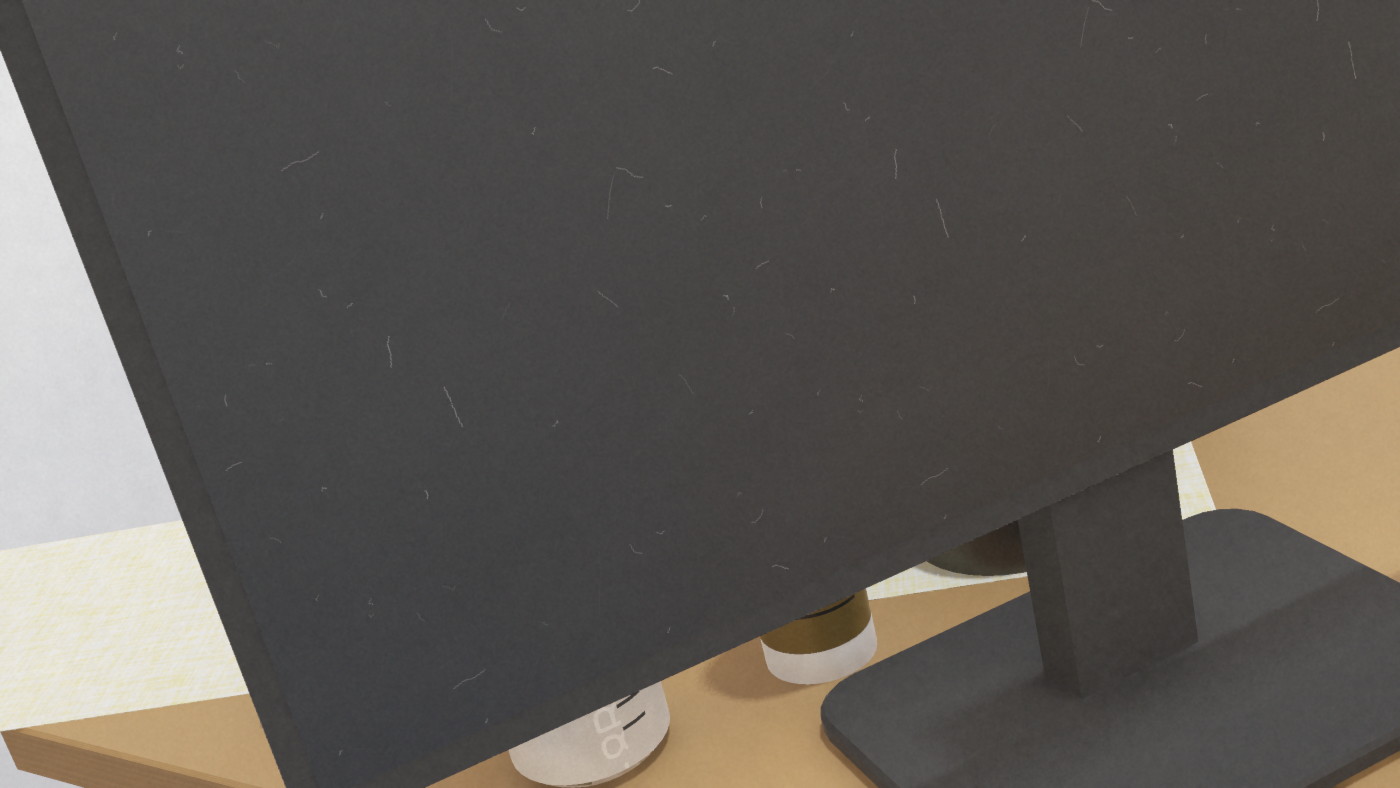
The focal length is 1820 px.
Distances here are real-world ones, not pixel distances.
How far off is point [1378, 361] from point [1365, 137]? Tell me briefly.
Just about 278 millimetres.
Between point [101, 82] and point [853, 691], which is at greater depth? Answer in a sentence.
Point [853, 691] is deeper.
What distance separates point [1365, 137] from the camera? Answer in a sentence.
The camera is 652 millimetres from point [1365, 137].
